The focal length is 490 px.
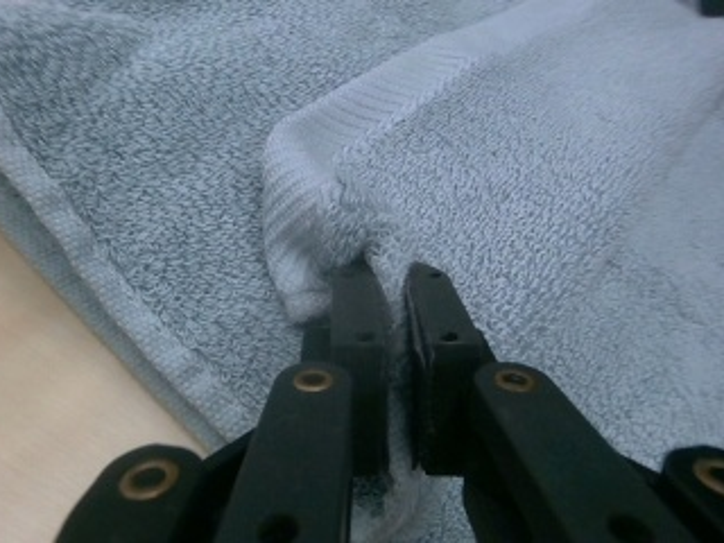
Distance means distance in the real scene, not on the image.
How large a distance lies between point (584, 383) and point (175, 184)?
0.395ft

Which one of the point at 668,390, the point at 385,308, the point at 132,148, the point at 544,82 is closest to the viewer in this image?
the point at 385,308

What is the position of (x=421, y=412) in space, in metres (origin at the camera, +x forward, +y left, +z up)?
(0.082, -0.010, -0.023)

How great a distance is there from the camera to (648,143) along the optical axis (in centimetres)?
19.7

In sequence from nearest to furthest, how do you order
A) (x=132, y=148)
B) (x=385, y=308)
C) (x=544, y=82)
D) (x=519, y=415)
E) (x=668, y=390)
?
(x=519, y=415) < (x=385, y=308) < (x=132, y=148) < (x=668, y=390) < (x=544, y=82)

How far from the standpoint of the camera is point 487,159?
0.167 metres

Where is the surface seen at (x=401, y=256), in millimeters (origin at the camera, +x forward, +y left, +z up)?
(109, -9, 3)

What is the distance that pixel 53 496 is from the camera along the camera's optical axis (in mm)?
104

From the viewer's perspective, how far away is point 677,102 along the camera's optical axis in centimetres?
22.3

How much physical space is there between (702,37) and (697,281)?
0.155 metres

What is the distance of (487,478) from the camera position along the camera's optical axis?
7.1 cm

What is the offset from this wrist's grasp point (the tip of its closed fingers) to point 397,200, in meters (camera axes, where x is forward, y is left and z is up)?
(0.025, -0.005, 0.028)

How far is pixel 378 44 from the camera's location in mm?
193

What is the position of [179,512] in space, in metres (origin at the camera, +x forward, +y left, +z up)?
(0.050, 0.019, -0.025)

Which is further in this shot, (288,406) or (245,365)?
(245,365)

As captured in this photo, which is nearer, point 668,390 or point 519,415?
point 519,415

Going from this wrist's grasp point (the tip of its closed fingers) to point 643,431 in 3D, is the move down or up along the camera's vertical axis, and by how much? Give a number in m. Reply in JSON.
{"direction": "down", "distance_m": 0.036}

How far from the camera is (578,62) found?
219 millimetres

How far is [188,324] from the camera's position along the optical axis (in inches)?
4.03

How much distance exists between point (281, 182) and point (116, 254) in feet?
0.135

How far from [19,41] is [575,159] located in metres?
0.168

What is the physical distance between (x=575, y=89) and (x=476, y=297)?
0.430ft

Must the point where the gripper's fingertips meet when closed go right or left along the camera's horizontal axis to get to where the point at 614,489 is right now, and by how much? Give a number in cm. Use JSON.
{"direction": "right", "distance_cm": 2.2}

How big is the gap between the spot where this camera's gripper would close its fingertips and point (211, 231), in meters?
0.045

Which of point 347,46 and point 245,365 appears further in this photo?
point 347,46

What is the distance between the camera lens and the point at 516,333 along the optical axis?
0.119m

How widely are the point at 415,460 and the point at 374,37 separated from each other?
0.546 ft
